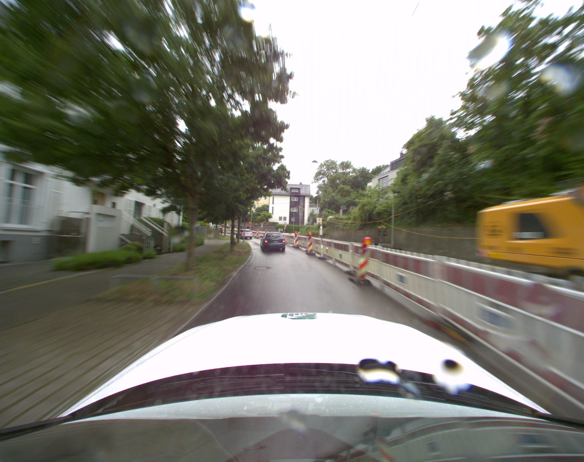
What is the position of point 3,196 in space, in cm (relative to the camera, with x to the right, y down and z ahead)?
(-985, -109, 734)

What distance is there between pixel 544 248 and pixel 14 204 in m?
14.8

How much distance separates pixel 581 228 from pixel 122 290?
8047 mm

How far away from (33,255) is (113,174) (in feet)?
18.8

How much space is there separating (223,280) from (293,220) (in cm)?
4685

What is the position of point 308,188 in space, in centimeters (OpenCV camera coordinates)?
(330, -1124, 5969)

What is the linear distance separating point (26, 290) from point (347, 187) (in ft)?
202

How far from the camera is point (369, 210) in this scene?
22158mm

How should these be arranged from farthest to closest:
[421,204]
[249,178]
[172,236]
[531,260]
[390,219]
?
[390,219] → [421,204] → [172,236] → [249,178] → [531,260]

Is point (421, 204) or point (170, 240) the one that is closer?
point (170, 240)

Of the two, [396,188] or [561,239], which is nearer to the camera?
[561,239]

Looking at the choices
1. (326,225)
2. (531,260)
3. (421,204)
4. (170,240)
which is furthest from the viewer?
(326,225)

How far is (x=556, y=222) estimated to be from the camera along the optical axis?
3.35 metres

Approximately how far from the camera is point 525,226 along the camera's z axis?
12.6 ft

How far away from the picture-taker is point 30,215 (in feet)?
27.8

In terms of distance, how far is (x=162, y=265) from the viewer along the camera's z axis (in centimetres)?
865

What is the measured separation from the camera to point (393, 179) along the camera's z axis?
18.2m

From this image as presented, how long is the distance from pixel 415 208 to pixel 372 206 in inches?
223

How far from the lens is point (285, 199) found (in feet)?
187

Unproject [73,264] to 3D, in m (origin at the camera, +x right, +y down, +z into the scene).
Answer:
(-6.78, 1.04, 6.66)

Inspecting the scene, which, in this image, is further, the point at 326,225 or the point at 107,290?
the point at 326,225

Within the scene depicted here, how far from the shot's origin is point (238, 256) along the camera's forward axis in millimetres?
10829

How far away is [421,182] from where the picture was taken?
13.0m
